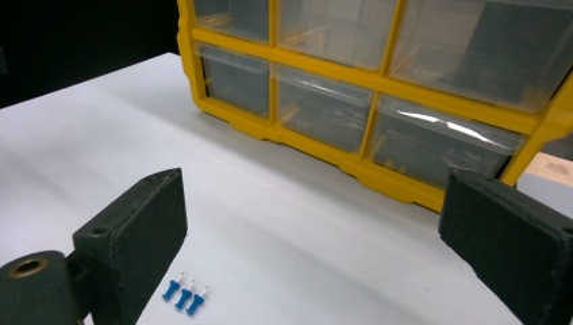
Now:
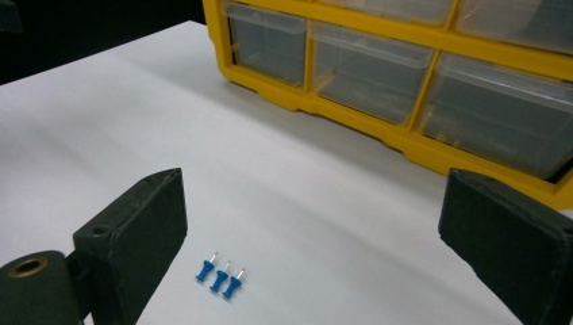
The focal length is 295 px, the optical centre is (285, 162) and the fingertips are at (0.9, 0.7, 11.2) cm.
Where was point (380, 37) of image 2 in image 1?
[330, 79]
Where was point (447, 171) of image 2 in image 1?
[395, 194]
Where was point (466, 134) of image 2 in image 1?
[409, 162]
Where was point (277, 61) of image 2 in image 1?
[246, 95]
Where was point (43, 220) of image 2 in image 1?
[17, 246]
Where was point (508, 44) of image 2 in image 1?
[429, 89]
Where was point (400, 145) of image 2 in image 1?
[354, 171]
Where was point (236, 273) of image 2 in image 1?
[199, 291]
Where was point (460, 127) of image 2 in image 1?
[403, 157]
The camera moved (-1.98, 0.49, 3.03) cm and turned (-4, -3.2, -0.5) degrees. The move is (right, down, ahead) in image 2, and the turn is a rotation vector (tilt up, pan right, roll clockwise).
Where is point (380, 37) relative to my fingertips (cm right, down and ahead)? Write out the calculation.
Same point in image 1: (330, 79)
Lens distortion: small
With the camera's turn undone = (330, 79) rotated by (4, 3.2, 0.5) degrees = (349, 56)
Shift in x = 349 - 380 = -31 px
Pixels from centre = 349 - 285 = 64 px
Depth = (focal length * move right - pixels from centre * move ahead) / shift = (295 * (-1.98) - 64 * 3.03) / (-31) = (-584.1 - 193.92) / (-31) = -778.02 / (-31) = 25.1 cm
Right of the camera = (x - centre x) * depth / focal length = (380 - 285) * 25.1 / 295 = 8.1 cm
Down from the camera = (y - centre y) * depth / focal length = (37 - 162) * 25.1 / 295 = -10.6 cm
From the fingertips = (right, down, depth) - fingertips = (8.1, -10.6, 25.1) - (0.9, 0.7, 11.2) = (7.2, -11.3, 13.9) cm
Is that point where the fingertips would close? no
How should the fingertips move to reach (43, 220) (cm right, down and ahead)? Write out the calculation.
Same point in image 1: (17, 246)
Lens distortion: small
With the camera's turn undone = (17, 246) rotated by (4, 3.2, 0.5) degrees = (49, 219)
Shift in x = 49 - 43 = 6 px, too small to triangulate
Estimated depth ~ 23.9 cm
Right of the camera ~ -19.8 cm
Down from the camera ~ 4.7 cm
From the fingertips = (right, down, depth) - fingertips = (-19.8, 4.7, 23.9) - (0.9, 0.7, 11.2) = (-20.7, 4.0, 12.7) cm
Is that point where the fingertips would close? no
